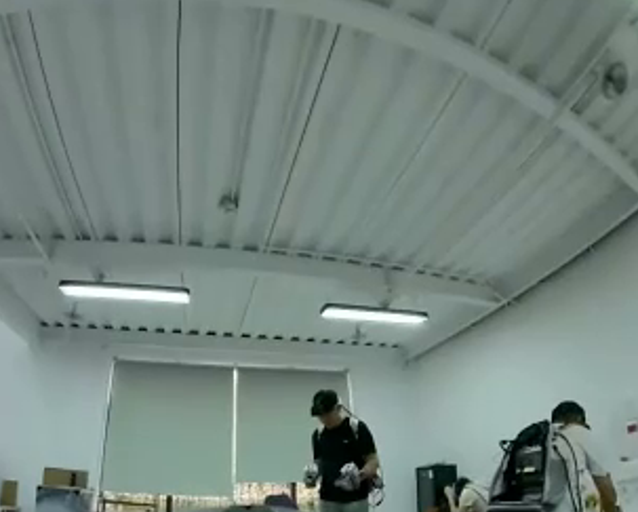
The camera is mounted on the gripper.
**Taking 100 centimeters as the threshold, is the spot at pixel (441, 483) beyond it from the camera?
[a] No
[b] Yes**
b

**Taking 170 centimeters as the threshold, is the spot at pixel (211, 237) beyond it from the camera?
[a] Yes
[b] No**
a

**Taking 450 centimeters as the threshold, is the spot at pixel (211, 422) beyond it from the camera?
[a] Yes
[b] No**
b

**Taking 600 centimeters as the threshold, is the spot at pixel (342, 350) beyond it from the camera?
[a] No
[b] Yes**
a

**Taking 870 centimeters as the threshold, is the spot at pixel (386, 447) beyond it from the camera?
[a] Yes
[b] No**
b

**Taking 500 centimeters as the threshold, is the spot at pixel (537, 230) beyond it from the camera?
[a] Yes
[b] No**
b

